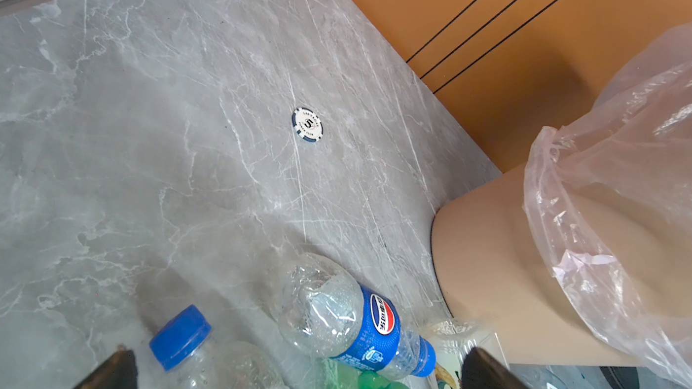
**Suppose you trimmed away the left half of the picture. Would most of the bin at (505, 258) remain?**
Yes.

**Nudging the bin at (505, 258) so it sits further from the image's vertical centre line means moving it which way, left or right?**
Right.

